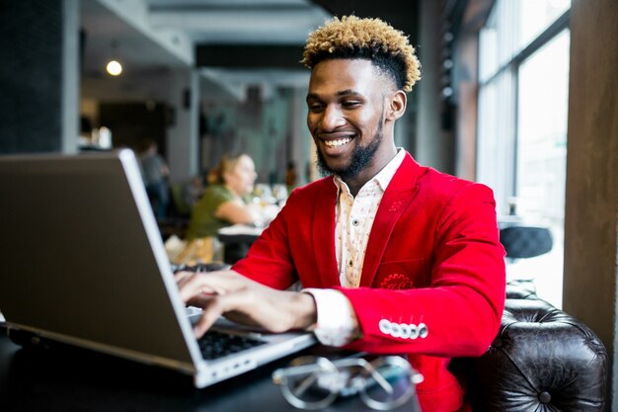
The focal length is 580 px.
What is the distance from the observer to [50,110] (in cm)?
669

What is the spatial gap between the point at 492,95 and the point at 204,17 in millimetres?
5761

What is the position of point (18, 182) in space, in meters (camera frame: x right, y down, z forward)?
(-0.39, -0.03, 0.78)

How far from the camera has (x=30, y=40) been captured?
630cm

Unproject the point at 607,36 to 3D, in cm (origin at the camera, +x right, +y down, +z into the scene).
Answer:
(74, -42, 143)

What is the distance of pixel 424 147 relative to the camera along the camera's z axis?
622 cm

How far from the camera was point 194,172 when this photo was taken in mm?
12594

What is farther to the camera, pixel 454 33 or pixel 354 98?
pixel 454 33

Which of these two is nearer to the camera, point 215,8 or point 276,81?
point 215,8

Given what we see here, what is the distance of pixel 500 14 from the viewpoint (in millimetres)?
4672

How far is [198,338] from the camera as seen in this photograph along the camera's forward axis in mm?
841

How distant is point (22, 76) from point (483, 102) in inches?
188

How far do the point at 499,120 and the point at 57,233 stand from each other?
459 cm

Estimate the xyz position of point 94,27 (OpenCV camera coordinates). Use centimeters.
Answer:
(-319, -265, 862)

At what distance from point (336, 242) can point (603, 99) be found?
767mm

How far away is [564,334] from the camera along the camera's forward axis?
1.27 metres

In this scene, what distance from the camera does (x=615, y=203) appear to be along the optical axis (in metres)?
1.38

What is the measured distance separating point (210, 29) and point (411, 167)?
935 cm

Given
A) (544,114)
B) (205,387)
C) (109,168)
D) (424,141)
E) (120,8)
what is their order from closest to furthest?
(109,168), (205,387), (544,114), (424,141), (120,8)

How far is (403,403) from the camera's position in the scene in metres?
0.70

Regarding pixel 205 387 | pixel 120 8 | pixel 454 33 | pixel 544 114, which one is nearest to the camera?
pixel 205 387

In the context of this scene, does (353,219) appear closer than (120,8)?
Yes

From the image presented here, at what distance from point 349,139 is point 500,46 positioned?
3811 millimetres
